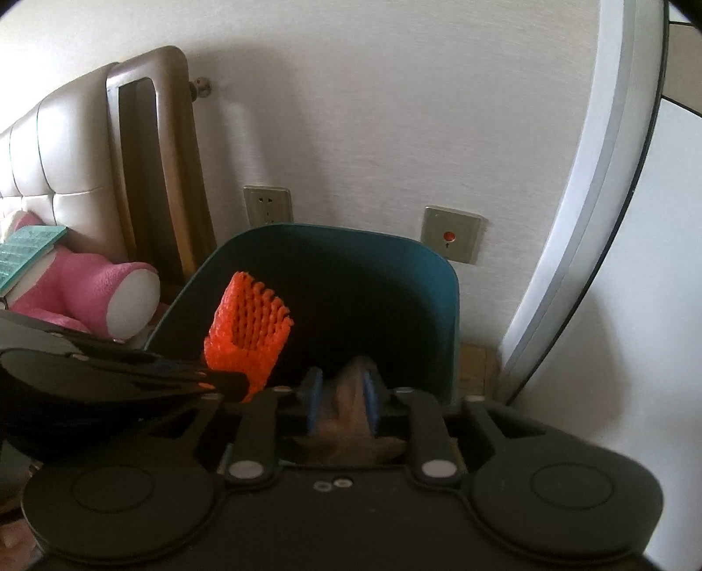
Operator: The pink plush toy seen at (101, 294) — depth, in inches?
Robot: 15.8
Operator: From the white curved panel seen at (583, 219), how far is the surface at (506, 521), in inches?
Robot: 15.4
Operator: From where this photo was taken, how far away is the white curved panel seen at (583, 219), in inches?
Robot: 11.8
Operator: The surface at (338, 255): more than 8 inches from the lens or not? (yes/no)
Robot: yes
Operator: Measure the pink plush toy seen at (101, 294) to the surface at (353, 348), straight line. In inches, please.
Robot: 15.4
